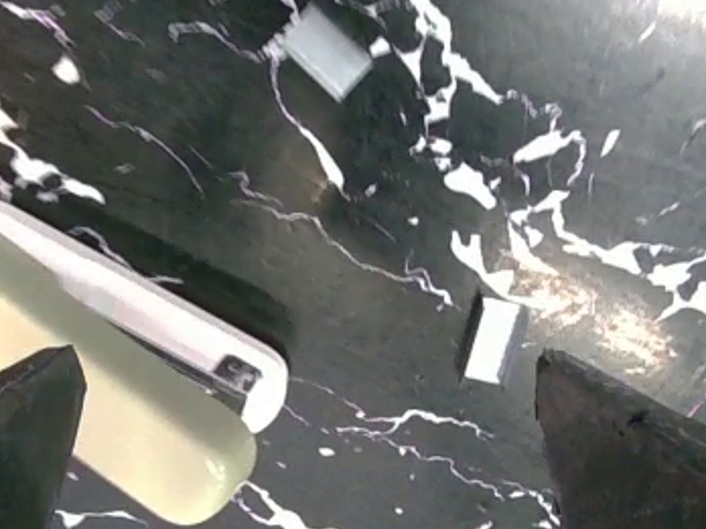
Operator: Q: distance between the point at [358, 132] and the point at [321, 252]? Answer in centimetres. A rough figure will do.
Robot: 3
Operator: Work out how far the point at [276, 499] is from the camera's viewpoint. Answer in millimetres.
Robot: 251
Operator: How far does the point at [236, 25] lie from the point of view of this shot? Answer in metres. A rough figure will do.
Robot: 0.20
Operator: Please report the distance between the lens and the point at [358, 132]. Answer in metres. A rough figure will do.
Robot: 0.21
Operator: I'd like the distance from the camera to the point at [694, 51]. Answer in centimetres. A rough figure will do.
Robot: 19
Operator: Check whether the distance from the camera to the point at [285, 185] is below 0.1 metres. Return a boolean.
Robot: false
